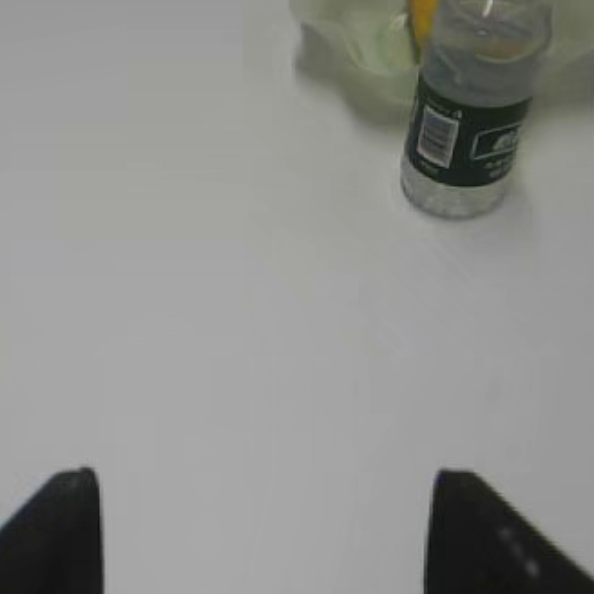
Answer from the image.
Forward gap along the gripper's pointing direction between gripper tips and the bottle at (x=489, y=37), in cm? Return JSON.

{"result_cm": 32.5}

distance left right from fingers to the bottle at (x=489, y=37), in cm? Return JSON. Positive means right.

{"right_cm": 10.8}

